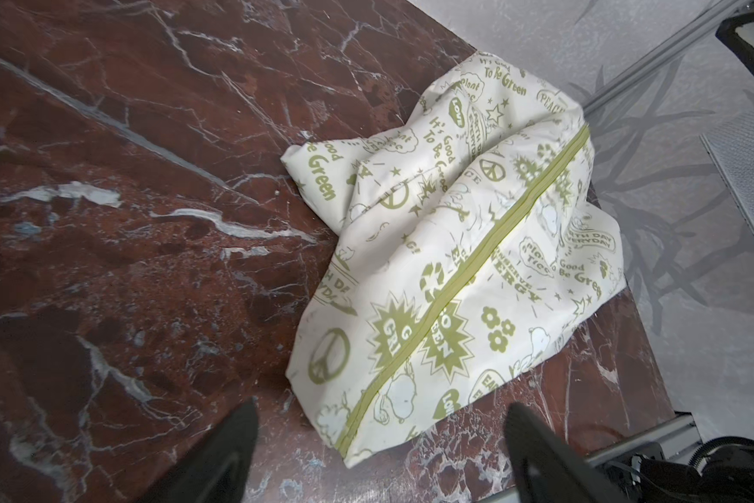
How far do the fingertips need to slide left or right to match up with the zipper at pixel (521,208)?
0.135 metres to the right
